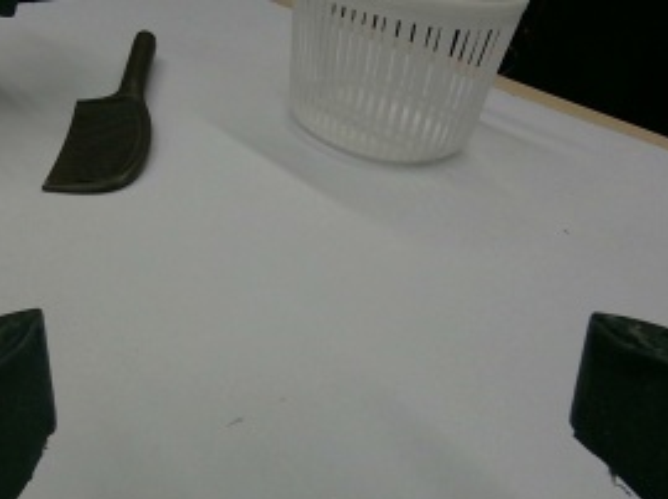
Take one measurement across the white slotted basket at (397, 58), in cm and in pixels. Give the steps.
Physical span ≈ 12.2 cm
Edges: (290, 81), (491, 81)
Apparent span = 491 − 290 = 201 px
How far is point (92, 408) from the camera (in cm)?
18.3
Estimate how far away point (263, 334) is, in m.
0.215
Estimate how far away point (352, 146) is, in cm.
33.2
